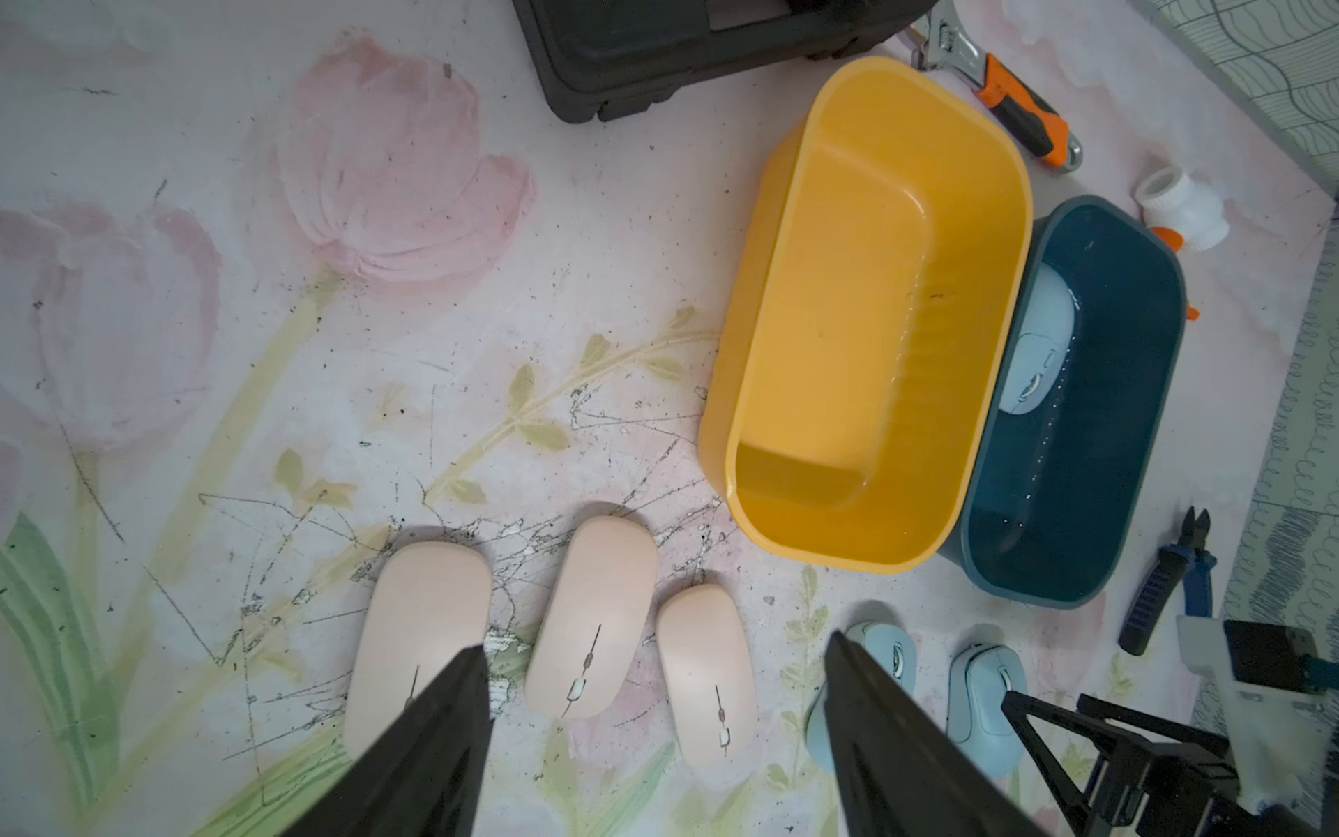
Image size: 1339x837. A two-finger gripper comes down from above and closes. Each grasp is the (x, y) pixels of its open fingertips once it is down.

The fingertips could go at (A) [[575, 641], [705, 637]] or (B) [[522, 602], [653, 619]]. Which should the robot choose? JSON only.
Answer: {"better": "B", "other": "finger_hits_object"}

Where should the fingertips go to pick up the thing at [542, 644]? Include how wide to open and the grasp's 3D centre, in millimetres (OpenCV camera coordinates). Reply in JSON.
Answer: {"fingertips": [[526, 596], [650, 624]], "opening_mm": 78, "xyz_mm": [-41, 111, 274]}

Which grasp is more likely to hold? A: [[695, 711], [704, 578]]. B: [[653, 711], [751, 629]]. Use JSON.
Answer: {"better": "B", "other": "finger_hits_object"}

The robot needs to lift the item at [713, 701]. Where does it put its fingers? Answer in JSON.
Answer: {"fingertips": [[646, 694], [755, 644]]}

